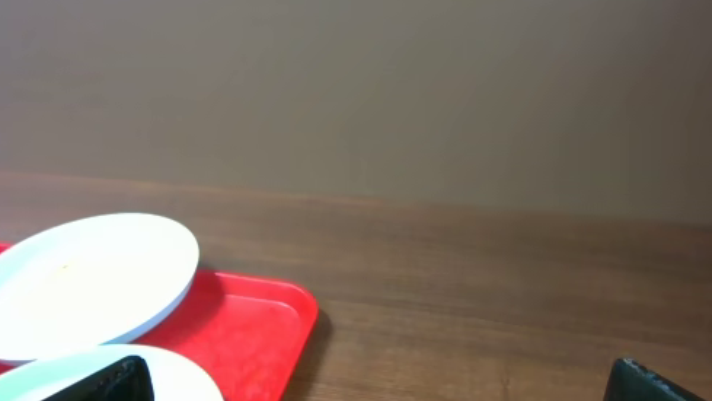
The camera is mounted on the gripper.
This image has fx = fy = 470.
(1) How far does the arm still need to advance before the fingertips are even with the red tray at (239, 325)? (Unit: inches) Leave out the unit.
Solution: 9.4
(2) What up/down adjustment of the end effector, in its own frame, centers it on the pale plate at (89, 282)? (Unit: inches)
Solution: down 6.5
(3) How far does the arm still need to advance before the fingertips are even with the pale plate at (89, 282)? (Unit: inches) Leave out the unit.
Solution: 11.1
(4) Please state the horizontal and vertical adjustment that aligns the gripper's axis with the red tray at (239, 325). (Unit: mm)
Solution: left 116, down 179
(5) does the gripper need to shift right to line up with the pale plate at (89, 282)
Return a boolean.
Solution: False
